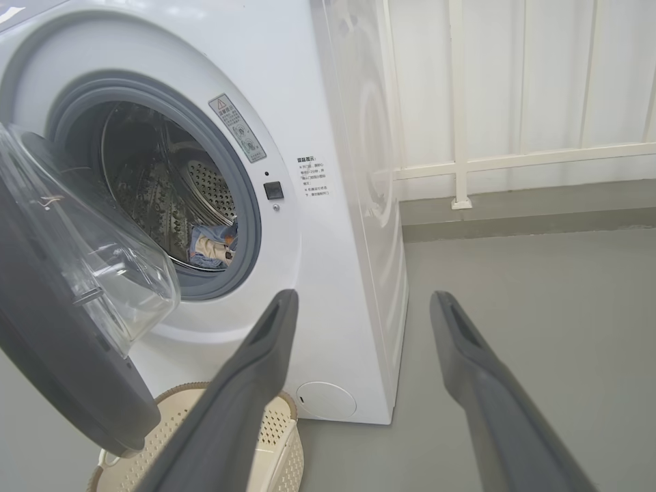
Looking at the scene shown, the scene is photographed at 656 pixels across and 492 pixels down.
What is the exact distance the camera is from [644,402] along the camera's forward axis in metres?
0.48

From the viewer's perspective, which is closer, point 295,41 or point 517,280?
point 295,41

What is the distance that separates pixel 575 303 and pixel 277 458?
707 mm

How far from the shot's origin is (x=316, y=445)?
0.57 metres

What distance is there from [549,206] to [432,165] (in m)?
0.39

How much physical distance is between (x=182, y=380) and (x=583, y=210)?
44.98 inches

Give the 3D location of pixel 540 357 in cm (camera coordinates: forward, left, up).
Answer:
(60.8, -41.1, -21.7)

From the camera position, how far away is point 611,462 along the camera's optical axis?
1.372 ft

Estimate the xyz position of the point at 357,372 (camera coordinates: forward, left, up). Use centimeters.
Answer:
(50.2, -4.5, -19.3)

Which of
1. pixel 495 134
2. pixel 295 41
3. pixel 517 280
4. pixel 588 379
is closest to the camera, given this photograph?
pixel 295 41

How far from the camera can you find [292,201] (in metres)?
0.41

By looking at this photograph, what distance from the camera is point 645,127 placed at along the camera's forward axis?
89.3 centimetres

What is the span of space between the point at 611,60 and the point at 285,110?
3.477ft

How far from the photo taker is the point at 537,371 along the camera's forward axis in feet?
1.91

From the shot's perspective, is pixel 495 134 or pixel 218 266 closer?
pixel 218 266

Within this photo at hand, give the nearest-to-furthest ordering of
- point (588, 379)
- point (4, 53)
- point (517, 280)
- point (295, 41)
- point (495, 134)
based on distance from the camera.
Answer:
point (295, 41), point (4, 53), point (588, 379), point (517, 280), point (495, 134)

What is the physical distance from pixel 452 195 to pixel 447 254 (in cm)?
27.4

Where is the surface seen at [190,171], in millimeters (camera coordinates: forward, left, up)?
(751, 304, 166)

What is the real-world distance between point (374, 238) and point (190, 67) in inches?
12.38

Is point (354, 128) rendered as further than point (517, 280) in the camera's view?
No

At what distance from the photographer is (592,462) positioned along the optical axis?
1.393 ft

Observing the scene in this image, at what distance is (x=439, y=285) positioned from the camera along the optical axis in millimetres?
883

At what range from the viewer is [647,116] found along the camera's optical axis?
2.889 feet
